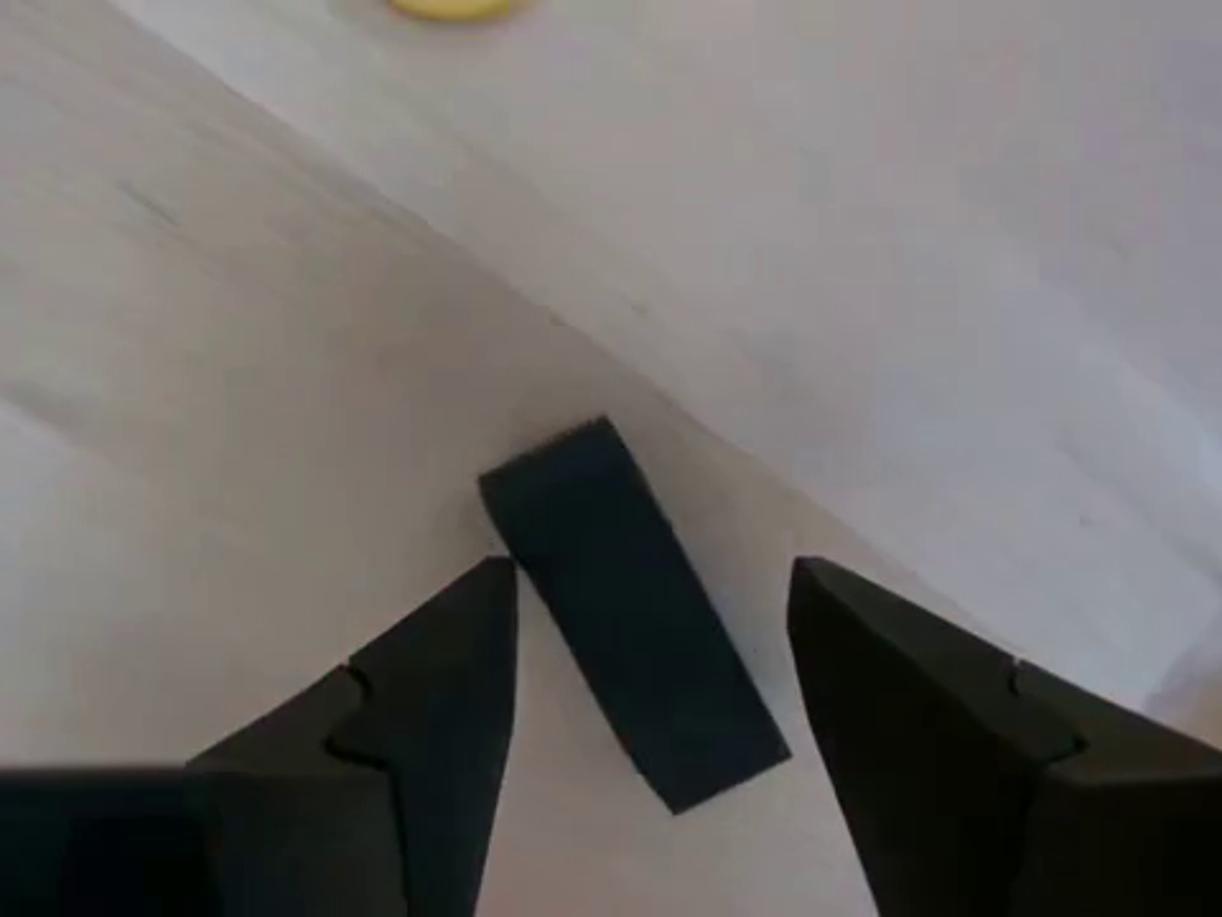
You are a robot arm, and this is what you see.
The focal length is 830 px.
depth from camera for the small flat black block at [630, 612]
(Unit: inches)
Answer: About 4.4 inches.
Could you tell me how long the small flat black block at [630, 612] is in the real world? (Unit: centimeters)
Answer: About 5.7 centimeters.
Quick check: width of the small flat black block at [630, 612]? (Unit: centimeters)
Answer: About 2.0 centimeters.
